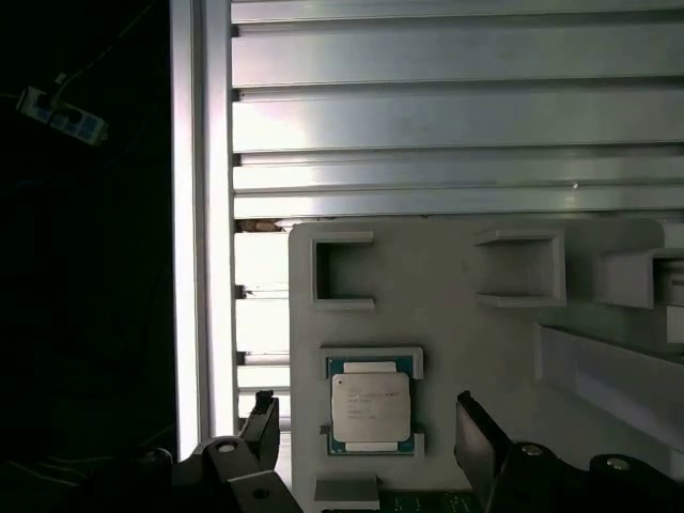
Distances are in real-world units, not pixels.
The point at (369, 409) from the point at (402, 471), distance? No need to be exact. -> 5 centimetres
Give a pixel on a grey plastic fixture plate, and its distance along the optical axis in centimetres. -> (449, 353), 24 centimetres
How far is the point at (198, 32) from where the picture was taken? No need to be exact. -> 26 centimetres
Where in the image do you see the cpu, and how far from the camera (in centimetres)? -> (369, 404), 23 centimetres
